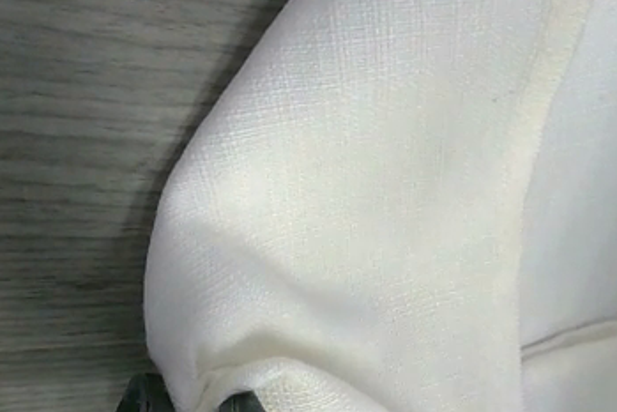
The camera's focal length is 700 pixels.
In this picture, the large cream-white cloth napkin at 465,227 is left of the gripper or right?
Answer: right
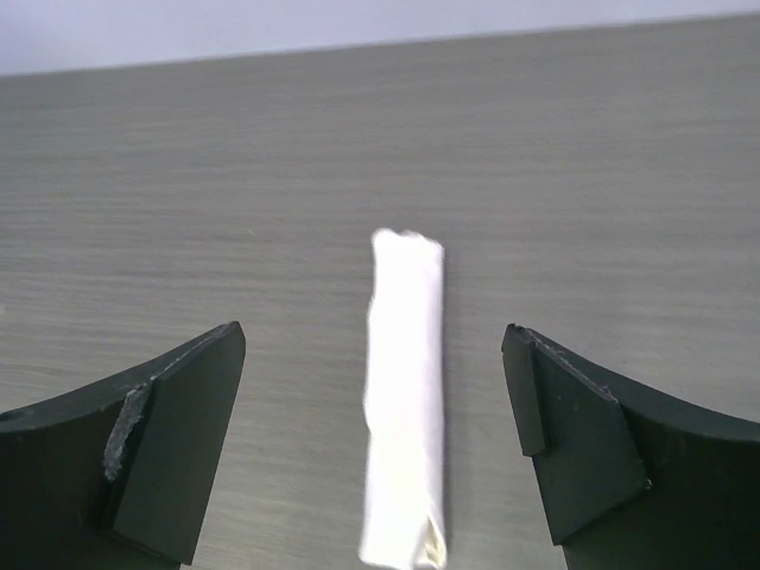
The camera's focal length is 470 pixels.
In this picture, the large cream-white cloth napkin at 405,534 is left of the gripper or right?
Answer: right
